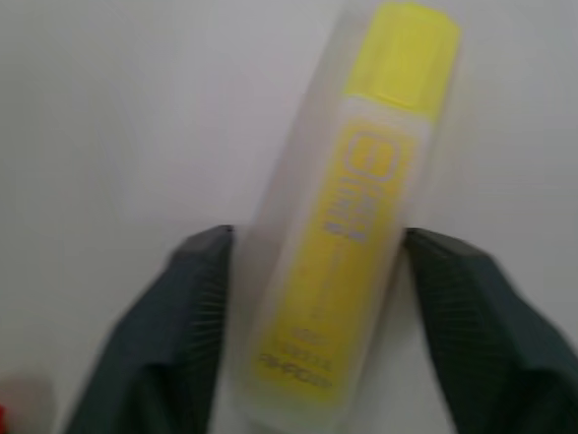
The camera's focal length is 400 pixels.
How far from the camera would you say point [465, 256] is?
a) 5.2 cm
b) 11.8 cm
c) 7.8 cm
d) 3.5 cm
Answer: c
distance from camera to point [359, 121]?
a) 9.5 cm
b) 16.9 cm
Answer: a
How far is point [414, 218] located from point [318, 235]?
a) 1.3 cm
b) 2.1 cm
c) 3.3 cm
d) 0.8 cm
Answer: c
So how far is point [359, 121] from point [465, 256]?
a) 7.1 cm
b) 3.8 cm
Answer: b
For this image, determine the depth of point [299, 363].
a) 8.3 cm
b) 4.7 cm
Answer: a
